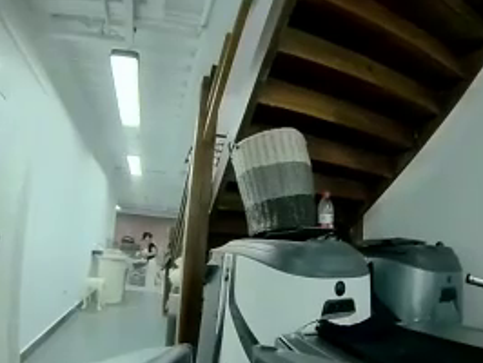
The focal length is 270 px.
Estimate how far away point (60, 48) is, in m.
1.848
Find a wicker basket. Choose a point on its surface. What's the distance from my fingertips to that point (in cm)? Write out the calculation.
Where the fingertips would meet: pixel (205, 339), depth: about 10.7 cm
Wicker basket: pixel (278, 180), depth: about 111.8 cm
Forward = object depth - fingertip depth = 111.8 - 10.7 = 101.1 cm
Right of the fingertips: about 24.0 cm
Down from the fingertips: about -17.8 cm
Distance = sqrt(forward^2 + right^2 + down^2) = sqrt(101.1^2 + 24.0^2 + (-17.8)^2) = 105.4 cm
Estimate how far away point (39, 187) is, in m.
1.936
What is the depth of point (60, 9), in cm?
130.0
